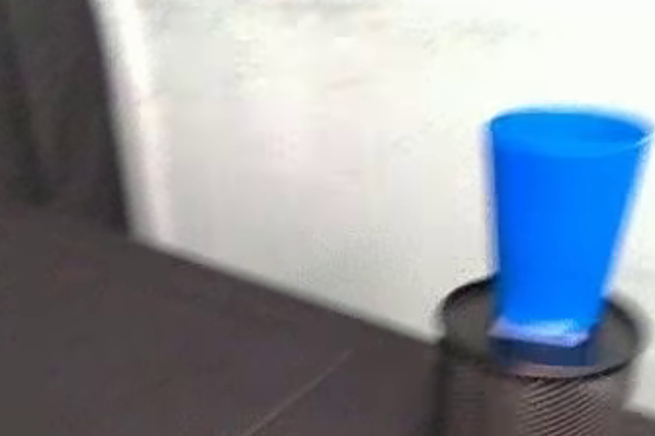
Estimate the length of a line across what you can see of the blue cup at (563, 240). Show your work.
True size: about 9.9 cm
Edge pixels: (558, 345), (571, 110)
Apparent size = sqrt((571 - 558)^2 + (345 - 110)^2) = 235 px
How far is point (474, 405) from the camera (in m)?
0.308
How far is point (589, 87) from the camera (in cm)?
63.8
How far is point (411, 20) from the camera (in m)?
0.728
